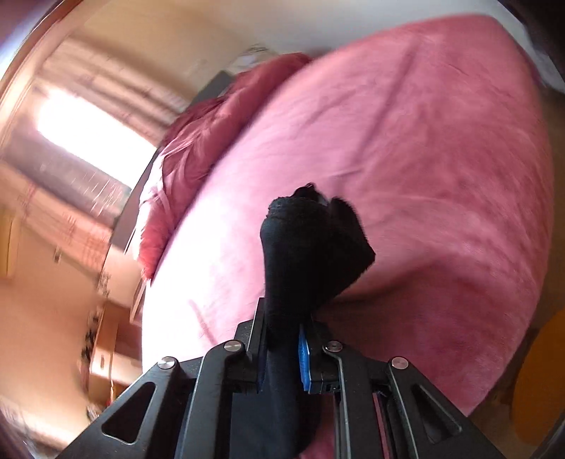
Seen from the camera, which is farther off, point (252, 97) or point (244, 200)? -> Point (252, 97).
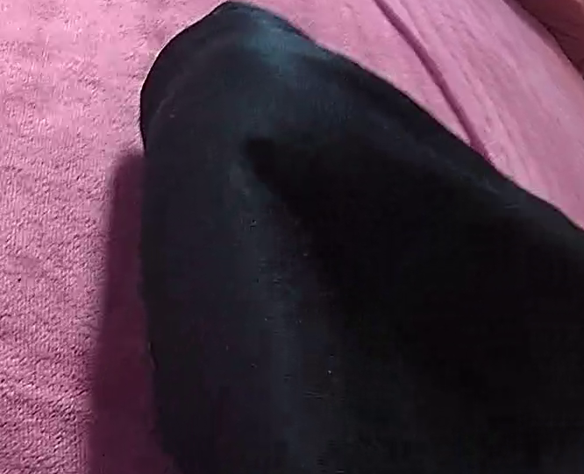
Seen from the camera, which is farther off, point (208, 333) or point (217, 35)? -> Point (217, 35).
